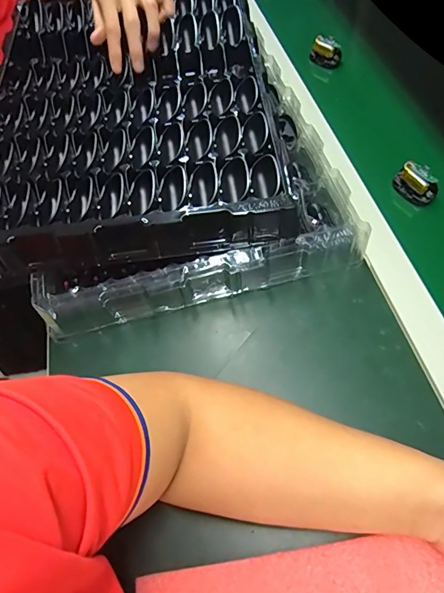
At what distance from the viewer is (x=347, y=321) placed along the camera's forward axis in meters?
0.408

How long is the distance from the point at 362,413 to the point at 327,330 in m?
0.085

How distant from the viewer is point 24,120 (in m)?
0.478

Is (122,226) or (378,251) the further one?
(378,251)

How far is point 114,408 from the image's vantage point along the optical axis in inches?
9.26

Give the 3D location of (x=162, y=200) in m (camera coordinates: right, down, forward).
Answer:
(-0.061, -0.098, 0.416)

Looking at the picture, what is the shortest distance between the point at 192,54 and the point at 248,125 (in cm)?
16.6

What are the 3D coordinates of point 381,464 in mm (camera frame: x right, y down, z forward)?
(109, 115, 278)

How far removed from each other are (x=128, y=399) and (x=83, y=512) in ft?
0.249

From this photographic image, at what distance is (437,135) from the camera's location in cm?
68.9

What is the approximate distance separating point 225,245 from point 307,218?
0.113m

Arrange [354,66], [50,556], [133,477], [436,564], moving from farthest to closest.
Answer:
[354,66] > [436,564] > [133,477] > [50,556]

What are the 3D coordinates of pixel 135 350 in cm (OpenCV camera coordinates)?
(-9.0, 5.6, 42.3)

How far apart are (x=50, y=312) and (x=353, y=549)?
32.9 cm

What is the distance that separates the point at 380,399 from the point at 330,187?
23.0 cm

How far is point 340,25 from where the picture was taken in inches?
31.71

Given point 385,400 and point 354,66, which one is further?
point 354,66

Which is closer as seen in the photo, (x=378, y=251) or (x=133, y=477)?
(x=133, y=477)

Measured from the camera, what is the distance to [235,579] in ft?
0.965

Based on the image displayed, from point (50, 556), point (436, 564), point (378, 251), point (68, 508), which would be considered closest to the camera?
point (50, 556)

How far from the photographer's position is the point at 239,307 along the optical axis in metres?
0.428

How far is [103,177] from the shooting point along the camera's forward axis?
427 mm

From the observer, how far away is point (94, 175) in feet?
1.382
